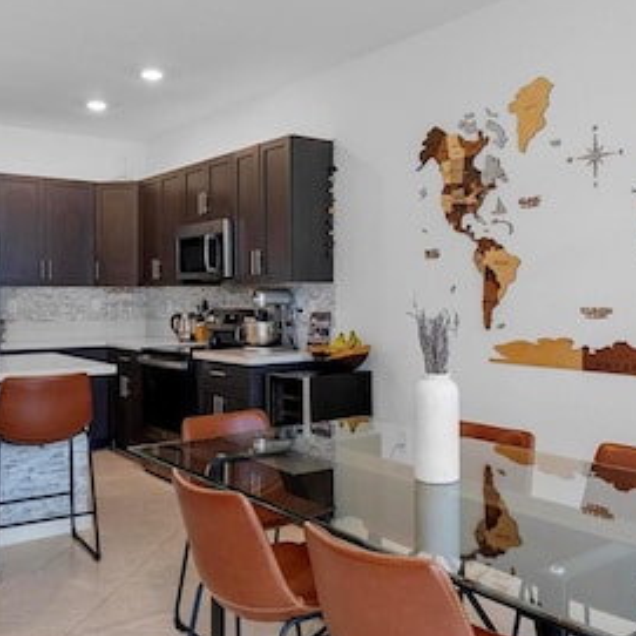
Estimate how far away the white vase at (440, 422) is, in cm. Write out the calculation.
Edges: (437, 373), (436, 485)
Actual size ≈ 32.6 cm
Apparent size = √((437 - 436)² + (485 - 373)²) = 112 px
Focal length ≈ 740 px
Depth = focal length · actual size / apparent size = 740 · 32.6 / 112 = 215.4 cm
